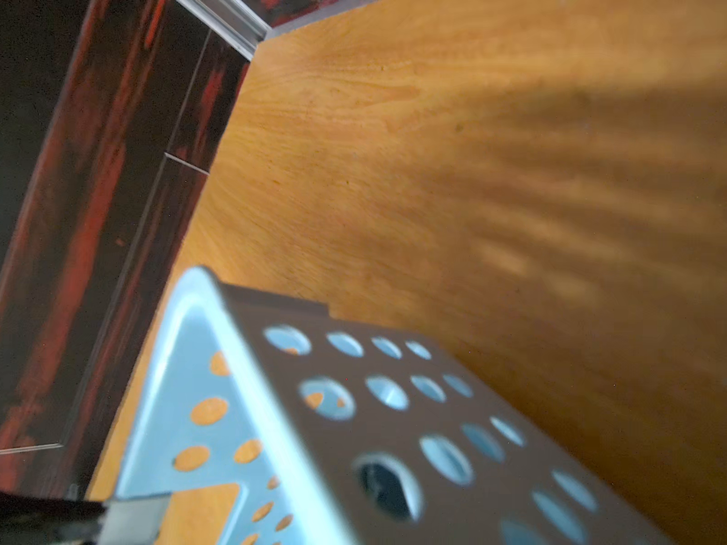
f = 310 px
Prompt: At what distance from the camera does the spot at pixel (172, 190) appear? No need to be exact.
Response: ~44 cm

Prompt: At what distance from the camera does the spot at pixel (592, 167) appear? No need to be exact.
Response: ~10 cm

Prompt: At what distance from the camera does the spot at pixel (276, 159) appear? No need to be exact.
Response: ~26 cm

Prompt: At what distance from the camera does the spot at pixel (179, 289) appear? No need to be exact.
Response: ~7 cm

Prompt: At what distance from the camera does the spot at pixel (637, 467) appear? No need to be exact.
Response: ~8 cm

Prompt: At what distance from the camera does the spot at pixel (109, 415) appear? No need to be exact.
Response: ~50 cm

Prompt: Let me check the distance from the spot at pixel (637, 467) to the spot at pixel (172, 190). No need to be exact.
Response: ~53 cm

